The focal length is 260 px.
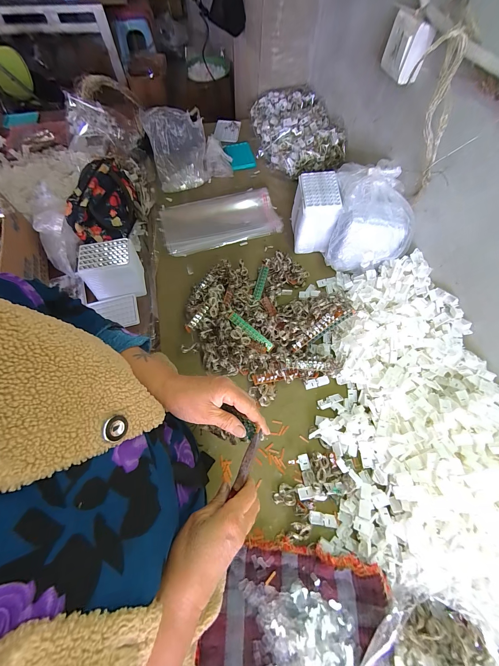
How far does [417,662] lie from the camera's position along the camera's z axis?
0.38m

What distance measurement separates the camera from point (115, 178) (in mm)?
713

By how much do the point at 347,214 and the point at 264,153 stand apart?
0.48 meters

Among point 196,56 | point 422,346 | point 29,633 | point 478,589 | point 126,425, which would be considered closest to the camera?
point 29,633

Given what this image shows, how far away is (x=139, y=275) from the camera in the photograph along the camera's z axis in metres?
0.68

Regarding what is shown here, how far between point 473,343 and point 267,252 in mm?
525

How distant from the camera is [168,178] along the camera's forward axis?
2.716 ft

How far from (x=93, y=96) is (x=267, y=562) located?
1.64 meters

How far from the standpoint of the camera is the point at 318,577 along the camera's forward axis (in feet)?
1.39

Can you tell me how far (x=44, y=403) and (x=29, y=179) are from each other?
0.95 metres

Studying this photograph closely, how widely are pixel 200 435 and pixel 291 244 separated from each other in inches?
22.21

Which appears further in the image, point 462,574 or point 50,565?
point 462,574

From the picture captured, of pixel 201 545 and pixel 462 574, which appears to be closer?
pixel 201 545

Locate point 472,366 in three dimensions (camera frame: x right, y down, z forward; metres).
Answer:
(0.438, 0.065, 0.503)

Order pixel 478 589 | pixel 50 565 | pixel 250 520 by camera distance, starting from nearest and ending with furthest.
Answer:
pixel 50 565 < pixel 250 520 < pixel 478 589

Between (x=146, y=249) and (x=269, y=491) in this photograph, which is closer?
(x=269, y=491)

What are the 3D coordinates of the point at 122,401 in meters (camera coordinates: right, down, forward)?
(-0.123, 0.065, 0.246)

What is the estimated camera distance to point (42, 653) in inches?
5.78

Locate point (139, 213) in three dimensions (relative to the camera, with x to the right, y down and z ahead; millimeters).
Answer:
(-338, -367, 790)

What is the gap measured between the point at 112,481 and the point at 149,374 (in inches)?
4.72

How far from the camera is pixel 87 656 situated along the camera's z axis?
164 millimetres

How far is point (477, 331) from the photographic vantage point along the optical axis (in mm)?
508

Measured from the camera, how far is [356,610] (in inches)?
15.99
